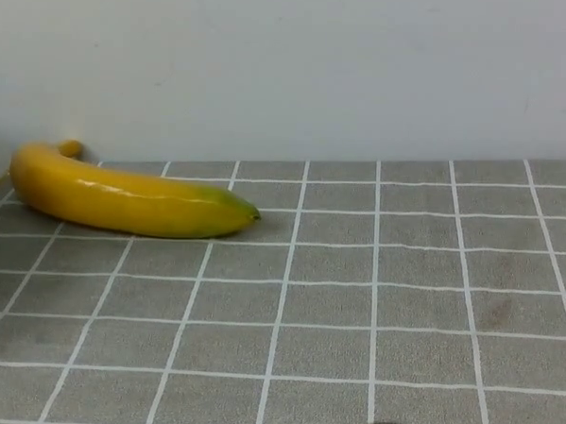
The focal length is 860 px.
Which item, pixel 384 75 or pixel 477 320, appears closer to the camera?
pixel 477 320

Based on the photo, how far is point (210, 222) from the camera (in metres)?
0.49

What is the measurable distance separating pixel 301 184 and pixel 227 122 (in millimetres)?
69

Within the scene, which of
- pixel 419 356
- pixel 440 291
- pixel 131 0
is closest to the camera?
pixel 419 356

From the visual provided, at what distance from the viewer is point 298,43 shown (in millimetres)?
552

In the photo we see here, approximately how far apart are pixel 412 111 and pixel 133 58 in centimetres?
18.6

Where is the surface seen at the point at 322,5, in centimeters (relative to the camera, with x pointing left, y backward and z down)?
(-2.4, -53.9, -12.7)

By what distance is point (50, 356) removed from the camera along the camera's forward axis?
406mm

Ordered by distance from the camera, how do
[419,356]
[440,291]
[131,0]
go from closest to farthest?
1. [419,356]
2. [440,291]
3. [131,0]

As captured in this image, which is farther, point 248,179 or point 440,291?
point 248,179

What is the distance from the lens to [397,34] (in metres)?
0.54

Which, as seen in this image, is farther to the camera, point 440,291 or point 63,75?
point 63,75

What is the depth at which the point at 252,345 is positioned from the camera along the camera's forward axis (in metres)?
0.41

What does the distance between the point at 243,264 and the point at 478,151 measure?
0.20 m

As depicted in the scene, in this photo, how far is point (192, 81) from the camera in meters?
0.57

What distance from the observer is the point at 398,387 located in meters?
0.38

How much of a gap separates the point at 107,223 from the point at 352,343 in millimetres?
174

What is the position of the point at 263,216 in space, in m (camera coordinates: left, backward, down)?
(0.012, -0.526, 0.003)

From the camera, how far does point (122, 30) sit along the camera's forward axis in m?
0.56

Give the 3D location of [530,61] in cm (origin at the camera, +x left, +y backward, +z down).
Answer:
(-15.4, -54.7, -9.3)

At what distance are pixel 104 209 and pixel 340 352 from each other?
17.4 centimetres

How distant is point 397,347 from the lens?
0.41 meters

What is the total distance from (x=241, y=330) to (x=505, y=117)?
25.0 centimetres
